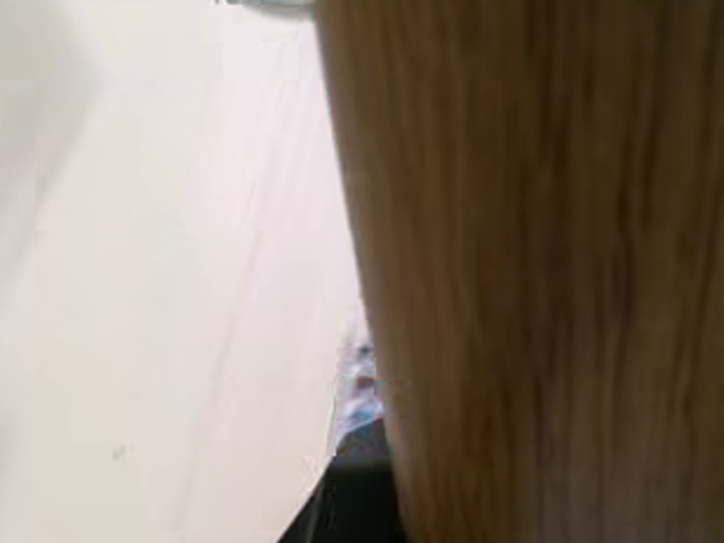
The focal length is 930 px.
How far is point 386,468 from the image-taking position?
7.5 centimetres

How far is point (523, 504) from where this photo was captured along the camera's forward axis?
2.20 inches

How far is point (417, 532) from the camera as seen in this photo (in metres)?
0.06

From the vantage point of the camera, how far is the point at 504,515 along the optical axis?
5.7 cm

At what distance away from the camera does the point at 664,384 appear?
0.168 feet

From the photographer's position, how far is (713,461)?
0.05 metres
